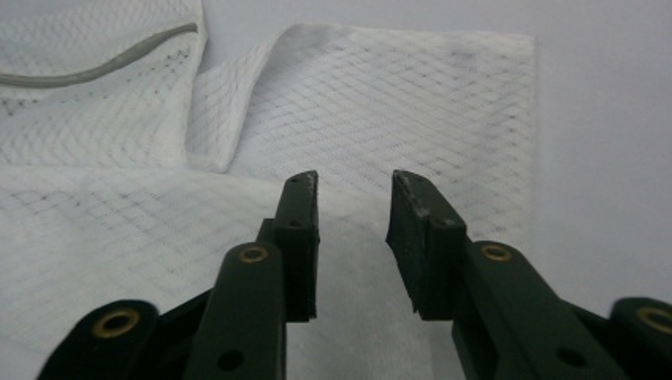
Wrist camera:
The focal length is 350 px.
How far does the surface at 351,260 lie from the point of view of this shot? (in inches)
5.1 inches
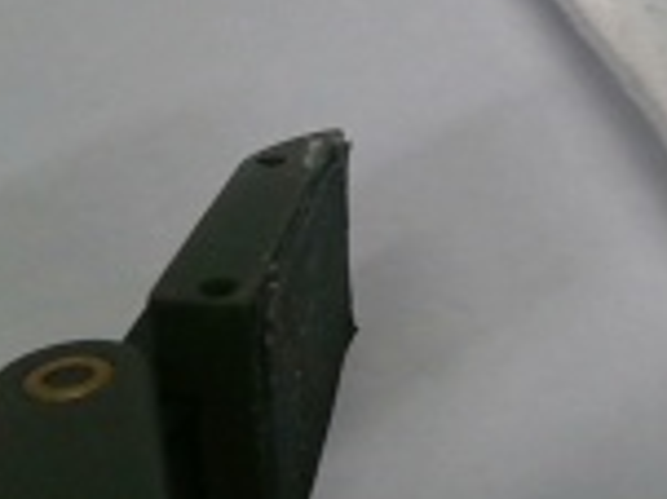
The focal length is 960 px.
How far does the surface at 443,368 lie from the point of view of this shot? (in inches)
5.4 inches
